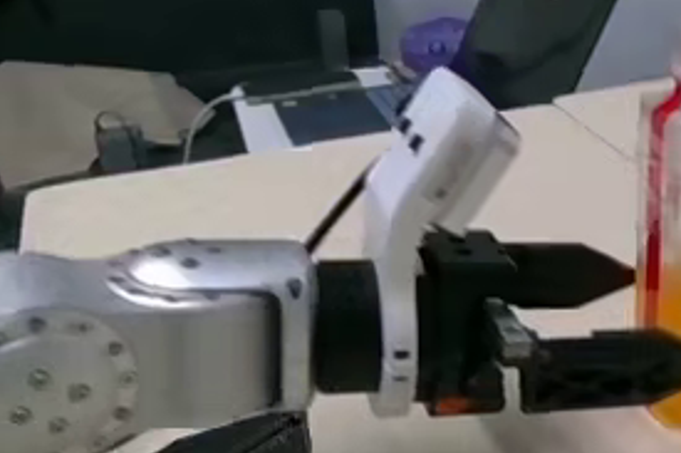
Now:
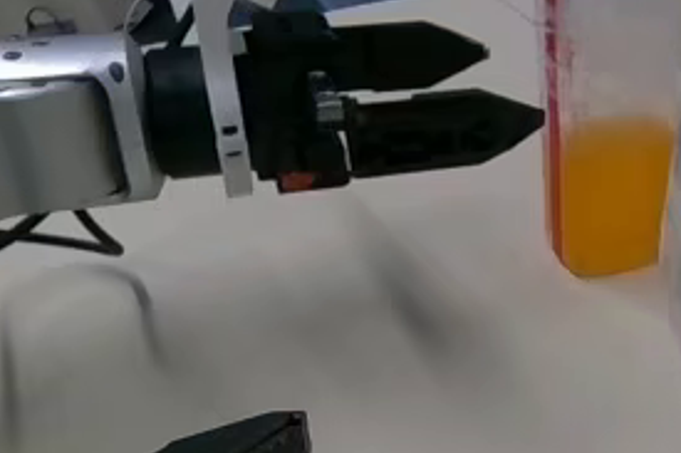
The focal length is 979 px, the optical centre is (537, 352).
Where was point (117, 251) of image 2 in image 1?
hidden
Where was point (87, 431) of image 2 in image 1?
out of view
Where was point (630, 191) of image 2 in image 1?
out of view
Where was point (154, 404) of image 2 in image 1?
out of view
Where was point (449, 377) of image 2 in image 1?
out of view
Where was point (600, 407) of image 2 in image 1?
out of view
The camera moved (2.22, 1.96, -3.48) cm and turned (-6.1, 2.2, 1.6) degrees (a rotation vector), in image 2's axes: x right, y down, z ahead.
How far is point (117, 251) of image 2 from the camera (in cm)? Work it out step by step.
Match in image 1: hidden, so can't triangulate
Depth ≈ 47.3 cm
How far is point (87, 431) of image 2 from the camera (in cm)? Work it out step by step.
Match in image 1: out of view, so can't triangulate
Depth ≈ 37.8 cm
